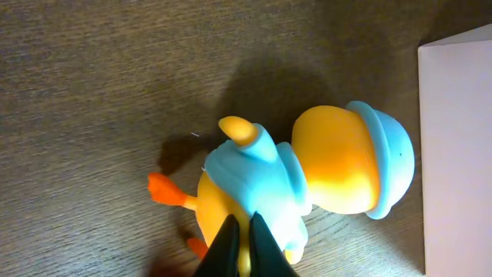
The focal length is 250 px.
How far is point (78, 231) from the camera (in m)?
0.13
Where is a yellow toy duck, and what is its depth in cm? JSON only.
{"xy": [342, 171], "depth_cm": 10.5}
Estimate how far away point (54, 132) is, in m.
0.11
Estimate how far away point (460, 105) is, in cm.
13.0
